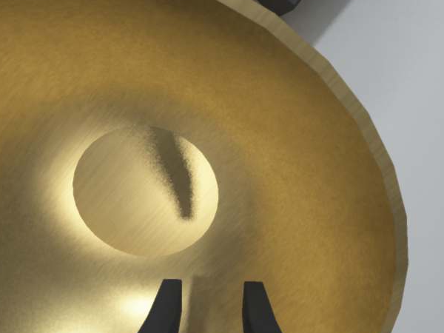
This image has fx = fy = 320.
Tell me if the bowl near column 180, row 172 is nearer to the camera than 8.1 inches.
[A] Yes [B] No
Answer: A
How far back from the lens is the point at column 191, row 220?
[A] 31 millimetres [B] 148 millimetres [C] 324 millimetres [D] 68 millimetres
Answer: B
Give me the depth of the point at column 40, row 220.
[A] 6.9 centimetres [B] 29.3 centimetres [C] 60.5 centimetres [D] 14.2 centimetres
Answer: D
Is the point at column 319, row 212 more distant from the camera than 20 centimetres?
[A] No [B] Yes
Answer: A
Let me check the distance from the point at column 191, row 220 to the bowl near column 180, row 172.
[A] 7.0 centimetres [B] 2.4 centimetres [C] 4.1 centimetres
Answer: B
